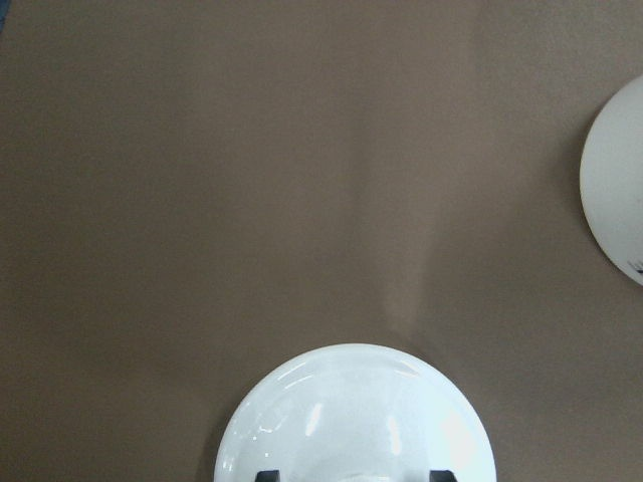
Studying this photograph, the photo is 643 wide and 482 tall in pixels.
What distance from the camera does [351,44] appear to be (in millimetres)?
193

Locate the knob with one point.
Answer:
[352,476]

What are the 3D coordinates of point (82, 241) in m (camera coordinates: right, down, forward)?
(-0.097, -0.001, 0.190)

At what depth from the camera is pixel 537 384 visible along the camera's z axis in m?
0.193

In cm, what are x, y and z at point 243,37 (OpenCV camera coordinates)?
(-3.2, -8.5, 19.2)

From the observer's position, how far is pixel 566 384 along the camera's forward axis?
7.60 inches

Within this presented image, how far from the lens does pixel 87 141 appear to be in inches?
7.50

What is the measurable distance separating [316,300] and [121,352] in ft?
0.269

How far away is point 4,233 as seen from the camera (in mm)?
189

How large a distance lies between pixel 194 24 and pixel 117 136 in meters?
0.056

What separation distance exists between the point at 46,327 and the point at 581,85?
242 millimetres

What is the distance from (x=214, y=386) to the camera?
19.0 cm

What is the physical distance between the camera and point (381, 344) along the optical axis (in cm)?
19.2

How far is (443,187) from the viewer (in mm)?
193

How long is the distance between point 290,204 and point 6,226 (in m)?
0.116
